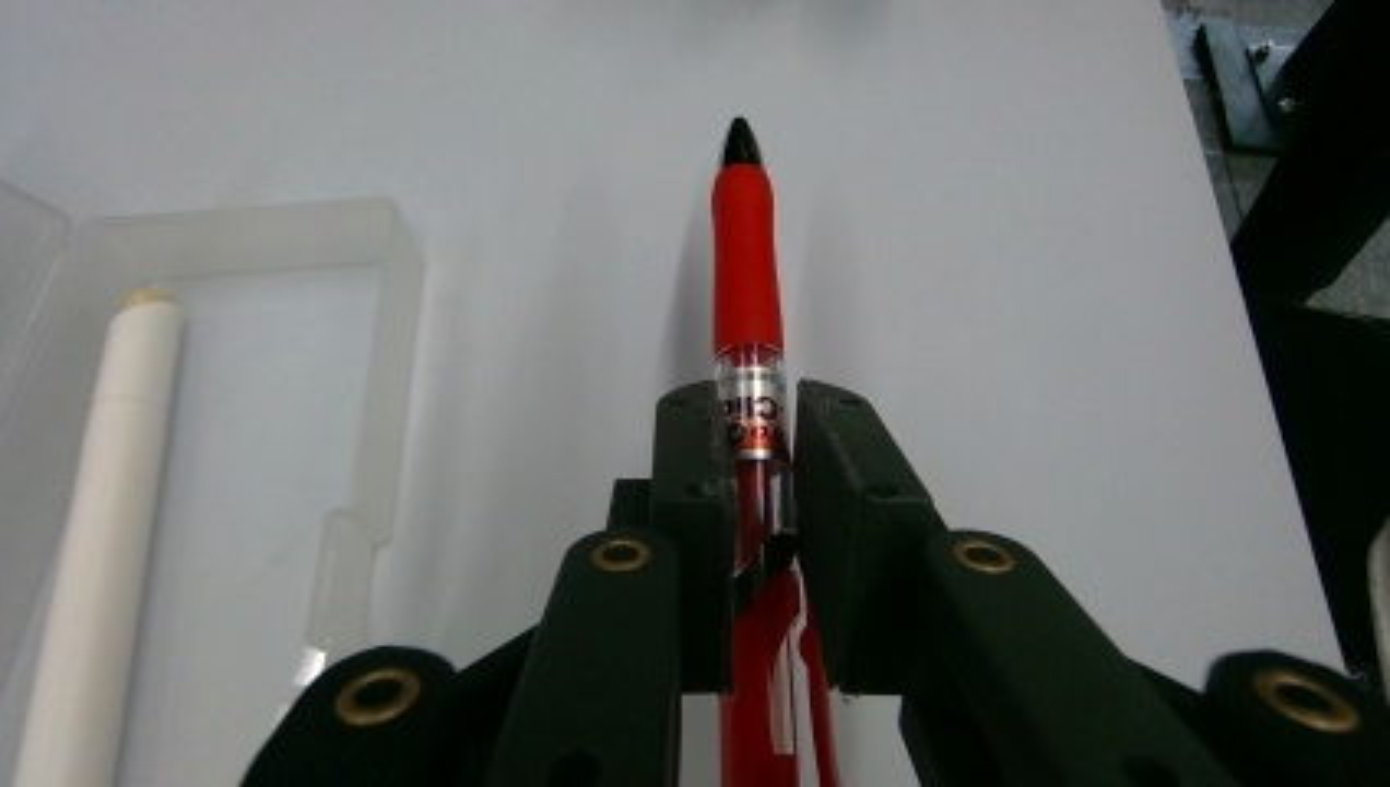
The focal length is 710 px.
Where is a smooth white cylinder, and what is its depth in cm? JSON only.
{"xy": [70, 746], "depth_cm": 11.6}
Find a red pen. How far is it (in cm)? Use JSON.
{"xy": [749, 382], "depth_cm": 9.5}
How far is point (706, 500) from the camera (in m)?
0.07
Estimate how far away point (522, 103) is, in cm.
20.1
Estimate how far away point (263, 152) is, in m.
0.20
